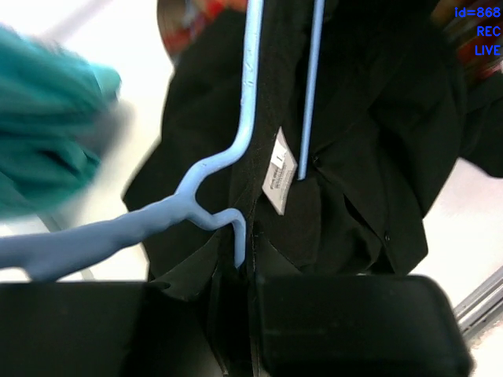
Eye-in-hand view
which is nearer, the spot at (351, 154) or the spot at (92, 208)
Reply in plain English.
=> Between the spot at (351, 154) and the spot at (92, 208), the one closer to the camera is the spot at (351, 154).
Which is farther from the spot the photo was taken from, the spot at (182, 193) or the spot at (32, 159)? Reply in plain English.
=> Given the spot at (182, 193) and the spot at (32, 159), the farther one from the lens is the spot at (32, 159).
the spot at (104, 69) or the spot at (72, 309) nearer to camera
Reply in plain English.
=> Comparing the spot at (104, 69) with the spot at (72, 309), the nearer to the camera is the spot at (72, 309).
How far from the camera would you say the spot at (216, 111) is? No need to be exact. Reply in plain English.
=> The distance from the camera to the spot at (216, 111) is 0.25 m.
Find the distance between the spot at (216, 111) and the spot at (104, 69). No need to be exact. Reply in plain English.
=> Measured point to point, the spot at (216, 111) and the spot at (104, 69) are 0.09 m apart.
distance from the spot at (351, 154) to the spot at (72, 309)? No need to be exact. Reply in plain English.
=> Between the spot at (351, 154) and the spot at (72, 309), the distance is 0.22 m.
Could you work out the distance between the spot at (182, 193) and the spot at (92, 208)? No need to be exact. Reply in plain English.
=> Between the spot at (182, 193) and the spot at (92, 208), the distance is 0.25 m.
